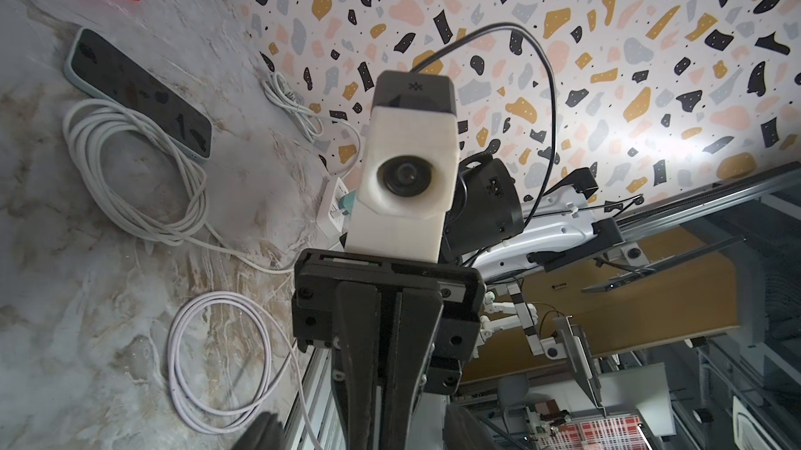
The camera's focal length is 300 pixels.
The distance from the fingertips to the phone located at (102, 71) is 41.2cm.
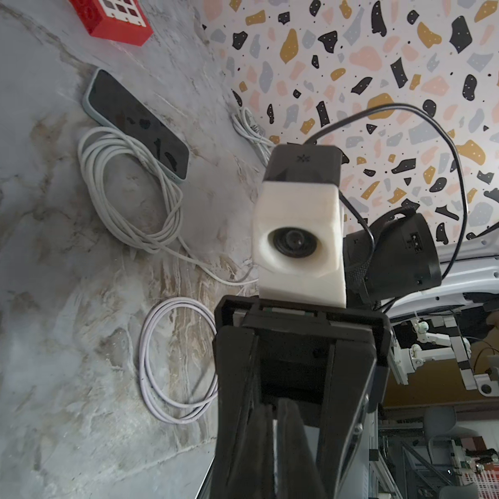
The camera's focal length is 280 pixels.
The distance from the fingertips to the phone located at (111, 104) is 39.8cm.
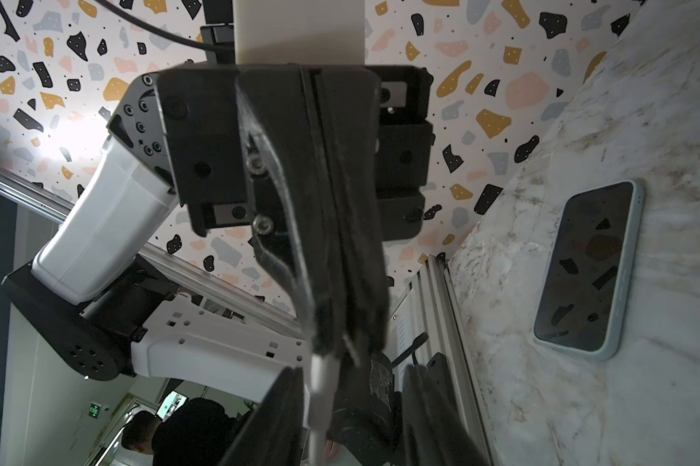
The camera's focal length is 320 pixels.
The distance from the fingertips to the phone located at (586, 286) is 26.8cm.
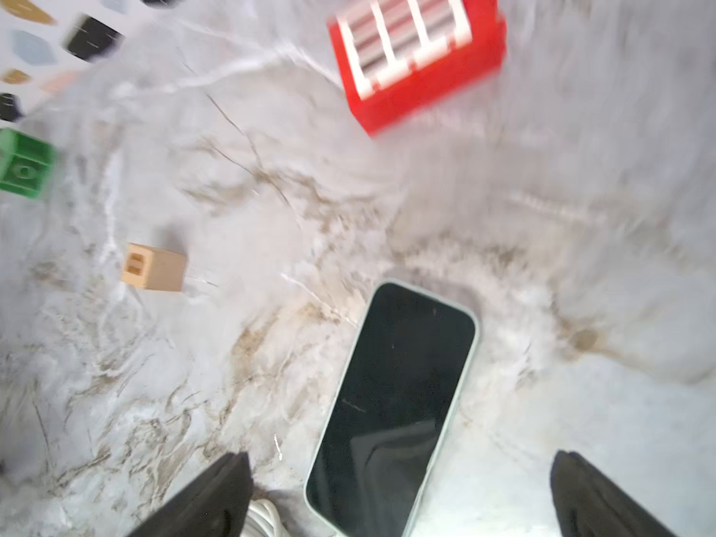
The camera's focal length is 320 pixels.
The distance from the fingertips to the phone located at (414, 345) is 10.4cm.
